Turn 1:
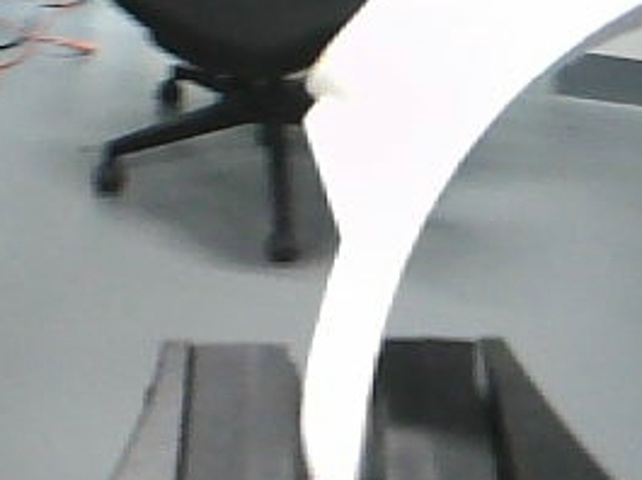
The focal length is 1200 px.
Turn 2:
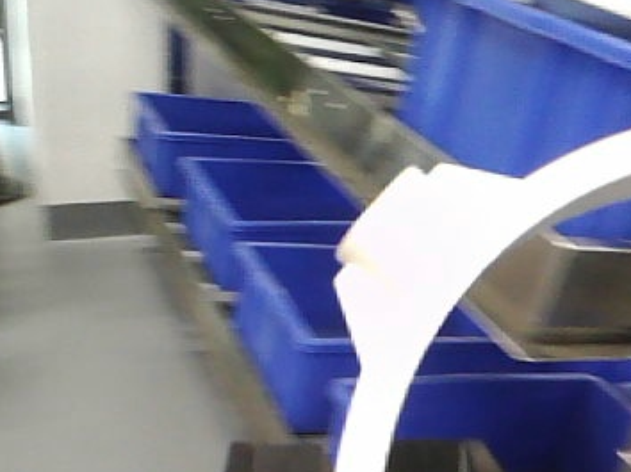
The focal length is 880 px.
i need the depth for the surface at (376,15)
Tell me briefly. About 5.7 ft.
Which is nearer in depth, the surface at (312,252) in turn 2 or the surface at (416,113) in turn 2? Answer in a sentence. The surface at (416,113) in turn 2 is closer to the camera.
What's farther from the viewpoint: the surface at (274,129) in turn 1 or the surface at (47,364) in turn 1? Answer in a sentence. The surface at (274,129) in turn 1 sits farther back.
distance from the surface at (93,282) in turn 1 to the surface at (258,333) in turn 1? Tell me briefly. roughly 0.9 ft
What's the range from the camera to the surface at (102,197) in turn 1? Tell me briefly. Approximately 7.0 ft.
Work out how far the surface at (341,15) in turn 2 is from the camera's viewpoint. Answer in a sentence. I'd estimate 5.6 ft.
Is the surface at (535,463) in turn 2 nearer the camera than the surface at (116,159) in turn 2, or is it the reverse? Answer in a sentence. Pretty sure it's the surface at (535,463) in turn 2.
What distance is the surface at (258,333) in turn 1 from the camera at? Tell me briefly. Close to 6.1 ft.
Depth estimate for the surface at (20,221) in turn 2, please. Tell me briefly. Approximately 8.6 ft.
